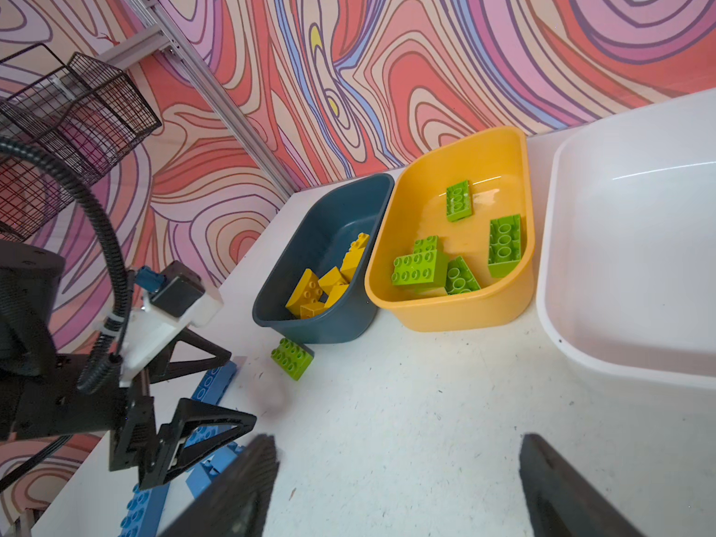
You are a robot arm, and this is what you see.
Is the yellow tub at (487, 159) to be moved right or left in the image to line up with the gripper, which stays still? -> Left
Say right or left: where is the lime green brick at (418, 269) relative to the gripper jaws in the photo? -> Right
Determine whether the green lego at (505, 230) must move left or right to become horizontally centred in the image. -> Left
